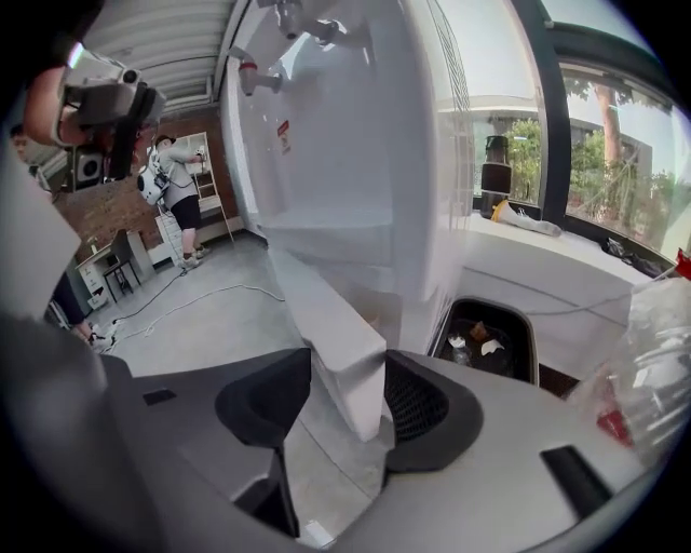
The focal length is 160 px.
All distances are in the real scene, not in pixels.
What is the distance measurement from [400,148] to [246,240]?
255.3cm

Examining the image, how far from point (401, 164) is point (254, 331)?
77.5cm

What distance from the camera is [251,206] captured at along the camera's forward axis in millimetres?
1944

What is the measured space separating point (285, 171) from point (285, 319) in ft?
2.051

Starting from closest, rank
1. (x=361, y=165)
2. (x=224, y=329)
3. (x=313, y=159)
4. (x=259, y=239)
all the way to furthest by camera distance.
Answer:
(x=361, y=165) → (x=313, y=159) → (x=224, y=329) → (x=259, y=239)

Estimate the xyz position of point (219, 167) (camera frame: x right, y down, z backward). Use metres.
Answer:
(-2.151, -1.773, -2.057)

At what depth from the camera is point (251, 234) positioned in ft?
7.818

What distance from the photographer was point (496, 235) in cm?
27.6

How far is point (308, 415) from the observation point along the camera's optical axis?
32.6 centimetres

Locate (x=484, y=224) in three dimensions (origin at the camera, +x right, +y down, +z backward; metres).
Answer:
(0.366, -0.132, -0.355)

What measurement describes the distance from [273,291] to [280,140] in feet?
2.700

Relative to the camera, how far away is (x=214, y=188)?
209.0 cm

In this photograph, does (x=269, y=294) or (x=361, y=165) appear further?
(x=269, y=294)

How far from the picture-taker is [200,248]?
180.7 centimetres

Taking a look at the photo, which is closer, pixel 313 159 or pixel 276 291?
pixel 313 159

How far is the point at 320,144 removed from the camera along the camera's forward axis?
0.147 meters

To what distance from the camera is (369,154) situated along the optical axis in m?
0.117
